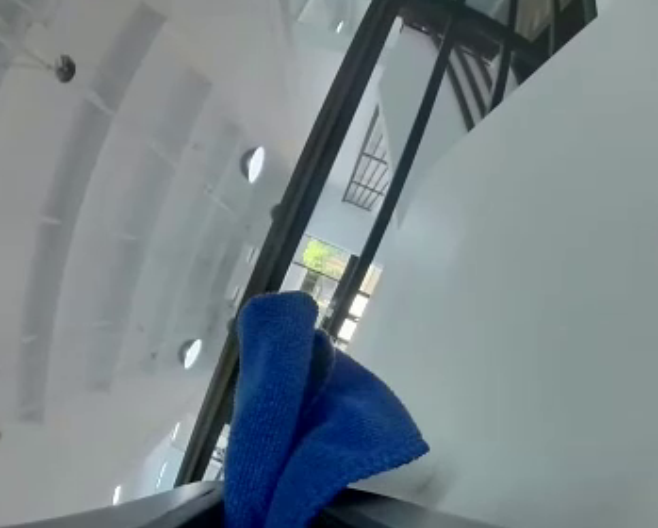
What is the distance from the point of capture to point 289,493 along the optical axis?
0.228 ft

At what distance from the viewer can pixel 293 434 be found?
81mm

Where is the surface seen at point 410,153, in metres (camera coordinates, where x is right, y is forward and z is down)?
(0.212, 0.769, -0.289)

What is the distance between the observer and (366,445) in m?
0.08

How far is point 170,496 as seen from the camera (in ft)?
0.20

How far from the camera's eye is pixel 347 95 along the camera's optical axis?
75.2 centimetres

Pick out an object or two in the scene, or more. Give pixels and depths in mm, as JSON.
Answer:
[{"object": "cloth", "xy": [296, 436], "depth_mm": 83}]

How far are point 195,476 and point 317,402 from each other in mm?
874

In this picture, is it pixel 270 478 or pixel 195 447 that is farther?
pixel 195 447

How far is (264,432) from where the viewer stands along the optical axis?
3.08 inches

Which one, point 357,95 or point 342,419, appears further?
point 357,95

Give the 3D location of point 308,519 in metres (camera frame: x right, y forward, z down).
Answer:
(-0.003, 0.065, 0.076)

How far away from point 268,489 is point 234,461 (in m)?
0.01

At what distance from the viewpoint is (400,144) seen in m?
2.25

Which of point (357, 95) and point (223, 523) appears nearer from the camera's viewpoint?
point (223, 523)

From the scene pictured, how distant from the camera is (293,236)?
2.348 feet

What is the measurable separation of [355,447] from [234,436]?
1.58 inches

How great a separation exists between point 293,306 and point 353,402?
0.135 feet
